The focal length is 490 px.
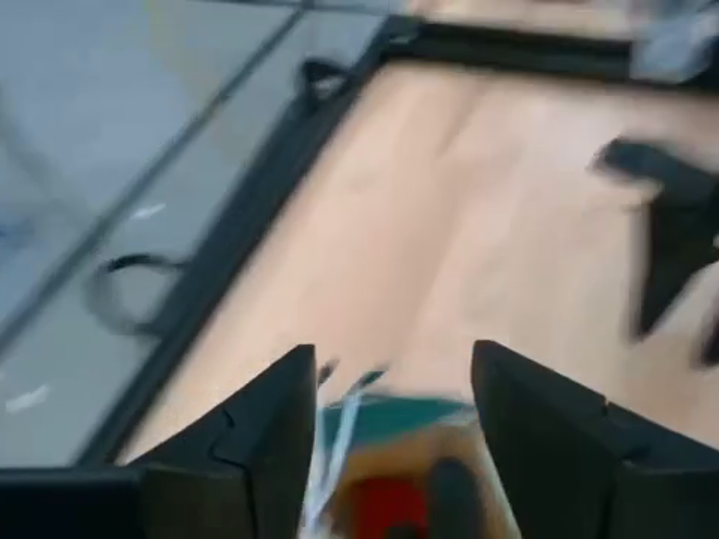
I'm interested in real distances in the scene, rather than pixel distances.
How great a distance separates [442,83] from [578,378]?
37.0cm

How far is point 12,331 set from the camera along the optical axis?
145.0 cm

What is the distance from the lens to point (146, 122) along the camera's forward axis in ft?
6.66

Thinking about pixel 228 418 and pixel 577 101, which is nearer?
pixel 228 418

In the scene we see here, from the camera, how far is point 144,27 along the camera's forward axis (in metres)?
2.55

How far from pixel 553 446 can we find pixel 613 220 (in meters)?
0.39

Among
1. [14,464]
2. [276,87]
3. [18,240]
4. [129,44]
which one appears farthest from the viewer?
[129,44]

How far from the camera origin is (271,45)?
2302mm

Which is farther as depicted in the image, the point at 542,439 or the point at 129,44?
the point at 129,44

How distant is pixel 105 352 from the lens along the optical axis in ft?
4.50

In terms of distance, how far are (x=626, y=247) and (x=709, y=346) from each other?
0.12 m

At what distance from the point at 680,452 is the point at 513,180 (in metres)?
0.42

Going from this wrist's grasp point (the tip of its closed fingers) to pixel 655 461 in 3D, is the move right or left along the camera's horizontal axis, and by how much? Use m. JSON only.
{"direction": "right", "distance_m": 0.028}

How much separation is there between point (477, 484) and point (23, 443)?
1.38 m

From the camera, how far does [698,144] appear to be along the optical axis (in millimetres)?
458

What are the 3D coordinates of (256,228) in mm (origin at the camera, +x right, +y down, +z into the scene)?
(-93, -37, 436)

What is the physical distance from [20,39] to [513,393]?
342.5cm

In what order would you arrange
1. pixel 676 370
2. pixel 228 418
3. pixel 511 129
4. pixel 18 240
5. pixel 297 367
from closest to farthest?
pixel 228 418, pixel 297 367, pixel 676 370, pixel 511 129, pixel 18 240

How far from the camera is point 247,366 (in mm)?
366

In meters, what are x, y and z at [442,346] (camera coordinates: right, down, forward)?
(0.061, 0.057, 0.360)

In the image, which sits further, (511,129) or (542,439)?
(511,129)

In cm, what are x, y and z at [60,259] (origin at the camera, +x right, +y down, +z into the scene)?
(-101.7, -3.3, 160.9)

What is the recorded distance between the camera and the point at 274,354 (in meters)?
0.37

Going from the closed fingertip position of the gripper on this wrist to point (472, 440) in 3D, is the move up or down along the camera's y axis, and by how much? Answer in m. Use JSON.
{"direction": "down", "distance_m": 0.090}

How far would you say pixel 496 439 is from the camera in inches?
3.64

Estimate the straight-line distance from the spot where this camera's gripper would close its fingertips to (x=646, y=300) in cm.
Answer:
23.2

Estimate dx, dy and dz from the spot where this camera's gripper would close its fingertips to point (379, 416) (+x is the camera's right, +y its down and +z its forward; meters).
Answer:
(0.006, 0.079, 0.216)
